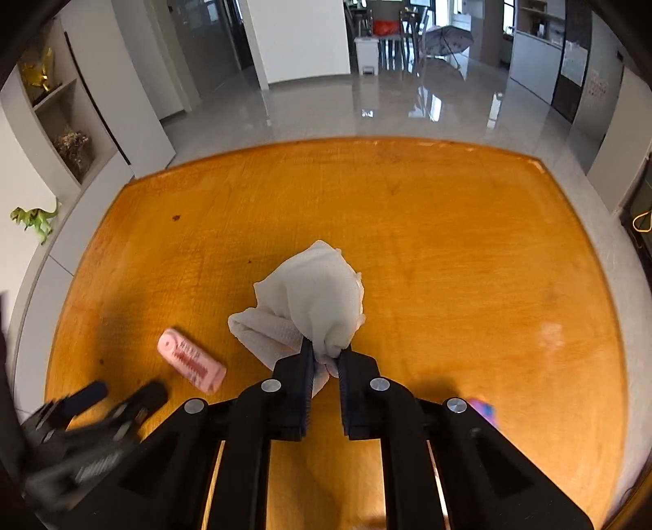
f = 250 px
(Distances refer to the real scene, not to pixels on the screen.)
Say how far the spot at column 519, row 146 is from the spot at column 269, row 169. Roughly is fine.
around 172 cm

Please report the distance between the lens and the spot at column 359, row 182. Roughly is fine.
around 26 cm

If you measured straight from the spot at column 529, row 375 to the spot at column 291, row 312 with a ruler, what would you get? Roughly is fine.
around 19 cm

